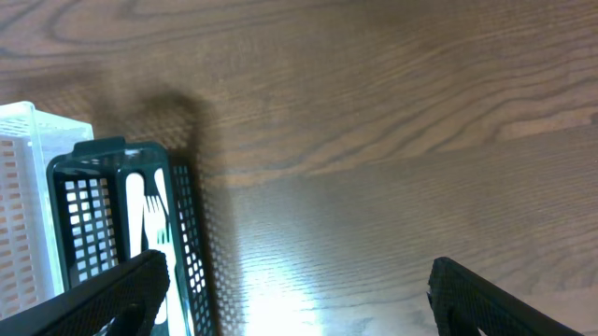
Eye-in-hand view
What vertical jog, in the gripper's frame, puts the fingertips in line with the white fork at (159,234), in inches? 6.3 inches down.
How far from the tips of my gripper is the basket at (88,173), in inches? Approx. 13.4 inches.
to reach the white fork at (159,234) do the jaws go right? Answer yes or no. No.
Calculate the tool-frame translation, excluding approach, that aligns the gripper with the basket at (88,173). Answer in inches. 9.3 inches left and 3.0 inches down.
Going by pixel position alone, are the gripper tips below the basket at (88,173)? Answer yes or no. Yes.
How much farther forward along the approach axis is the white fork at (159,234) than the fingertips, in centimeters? Approx. 23.0 centimeters.
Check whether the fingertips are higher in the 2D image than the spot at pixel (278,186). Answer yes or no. No.
